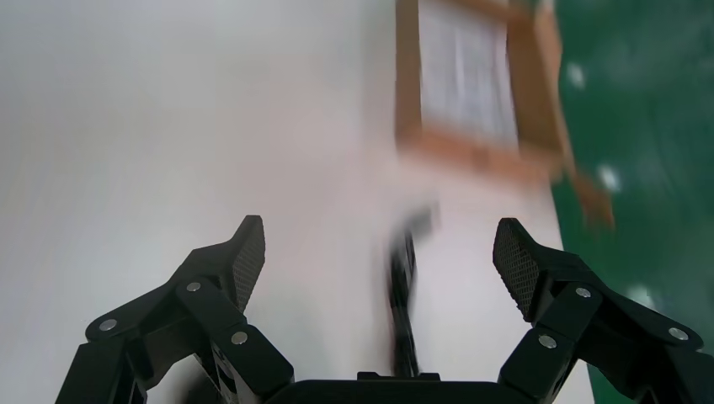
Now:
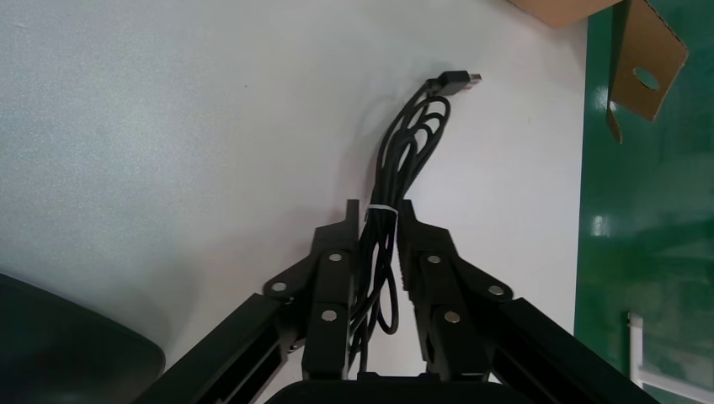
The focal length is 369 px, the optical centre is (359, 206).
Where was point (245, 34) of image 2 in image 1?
[344, 223]
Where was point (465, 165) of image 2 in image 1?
[481, 276]
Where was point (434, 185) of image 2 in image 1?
[464, 292]
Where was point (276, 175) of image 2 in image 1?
[371, 300]
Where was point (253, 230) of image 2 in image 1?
[363, 336]
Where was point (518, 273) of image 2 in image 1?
hidden
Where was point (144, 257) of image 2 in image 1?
[308, 359]
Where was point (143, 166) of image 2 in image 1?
[302, 306]
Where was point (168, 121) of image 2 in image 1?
[312, 278]
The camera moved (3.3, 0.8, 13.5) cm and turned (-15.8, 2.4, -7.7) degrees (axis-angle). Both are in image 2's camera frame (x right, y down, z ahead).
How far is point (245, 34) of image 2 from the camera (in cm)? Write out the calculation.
Match in image 1: (344, 223)
Lens distortion: small
With the camera's turn undone = (344, 223) rotated by (15.8, -2.4, 7.7) degrees = (333, 117)
Disparity in x = 333 - 245 = 88 px
Pixels from centre = 333 - 359 = -26 px
Depth = (focal length · move right - pixels from centre · move ahead) / disparity = (369 · 3.3 - (-26) · 13.5) / 88 = (1217.7 - (-351)) / 88 = 1568.7 / 88 = 17.8 cm
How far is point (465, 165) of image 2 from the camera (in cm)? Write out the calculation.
Match in image 1: (481, 276)
Lens distortion: small
With the camera's turn undone = (481, 276) rotated by (15.8, -2.4, 7.7) degrees = (459, 188)
Disparity in y = 188 - 165 = 23 px
Pixels from centre = 188 - 206 = -18 px
Depth = (focal length · move down - pixels from centre · move ahead) / disparity = (369 · 0.8 - (-18) · 13.5) / 23 = (295.2 - (-243)) / 23 = 538.2 / 23 = 23.4 cm
